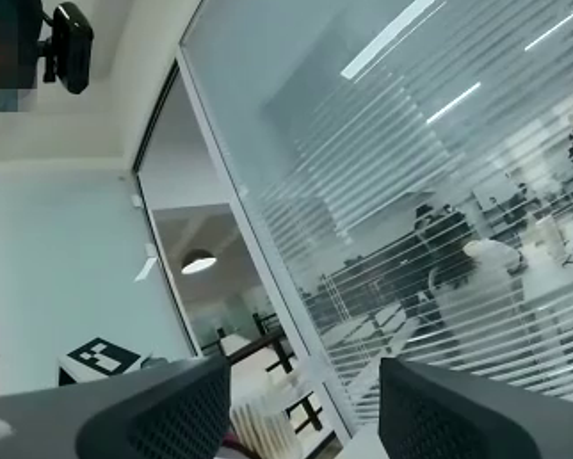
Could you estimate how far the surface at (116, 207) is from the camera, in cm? 145.2cm.
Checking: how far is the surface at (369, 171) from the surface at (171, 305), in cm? 129.5cm.
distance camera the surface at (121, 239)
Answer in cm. 139.7cm.
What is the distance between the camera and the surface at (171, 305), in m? 1.405m.
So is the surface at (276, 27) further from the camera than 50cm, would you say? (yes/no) Yes.
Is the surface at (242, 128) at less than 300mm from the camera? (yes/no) No.
